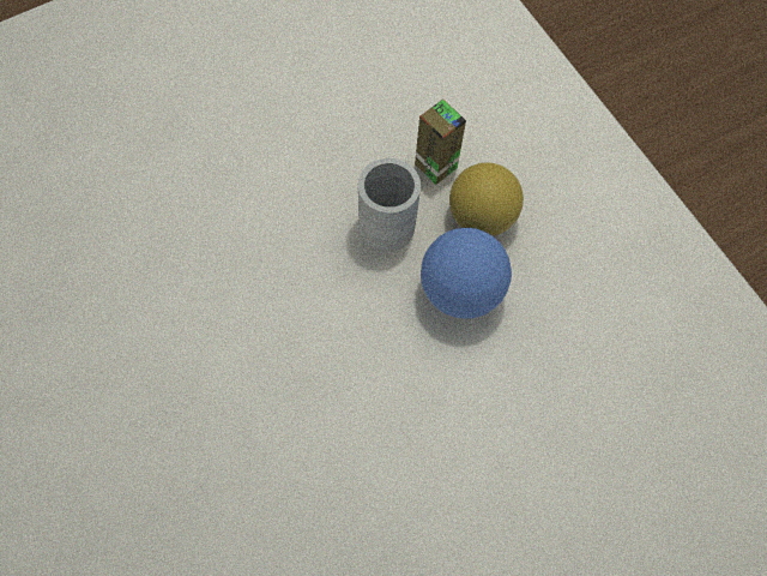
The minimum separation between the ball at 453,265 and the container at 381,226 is 2.3 centimeters.
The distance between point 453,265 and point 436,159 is 10.6 centimeters.
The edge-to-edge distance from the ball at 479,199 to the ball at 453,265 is 0.6 centimeters.
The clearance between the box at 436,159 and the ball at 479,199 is 1.7 centimeters.
